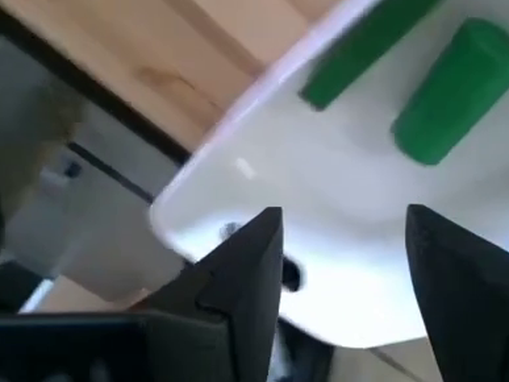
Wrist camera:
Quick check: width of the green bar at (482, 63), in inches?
1.2 in
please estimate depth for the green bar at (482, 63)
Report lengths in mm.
169 mm
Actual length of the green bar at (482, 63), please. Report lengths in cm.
6.6 cm
